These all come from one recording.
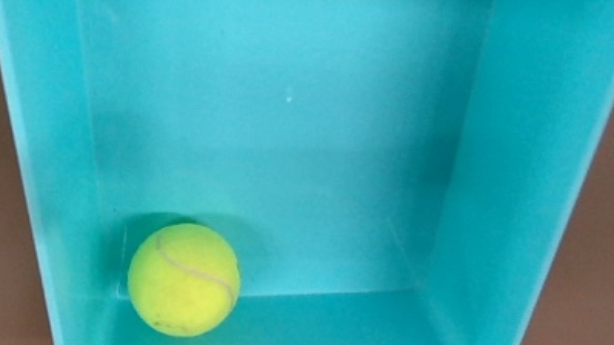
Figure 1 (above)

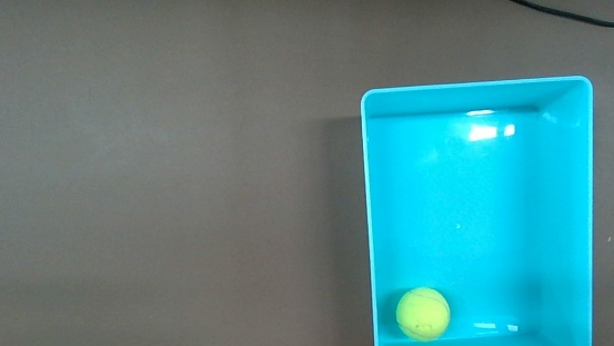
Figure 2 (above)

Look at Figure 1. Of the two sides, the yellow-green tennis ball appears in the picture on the left.
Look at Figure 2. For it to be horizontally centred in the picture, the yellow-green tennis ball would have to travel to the left.
